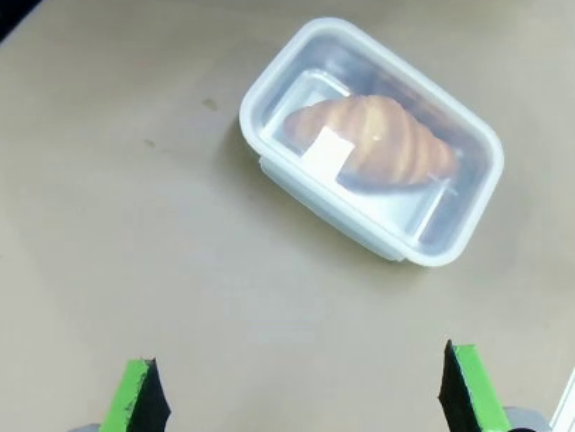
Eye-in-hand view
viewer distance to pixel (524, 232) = 0.442 metres
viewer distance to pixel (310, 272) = 0.394 metres
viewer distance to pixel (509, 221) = 0.441 metres
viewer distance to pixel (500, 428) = 0.098 metres
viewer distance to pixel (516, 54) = 0.491 metres
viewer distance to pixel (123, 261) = 0.368 metres
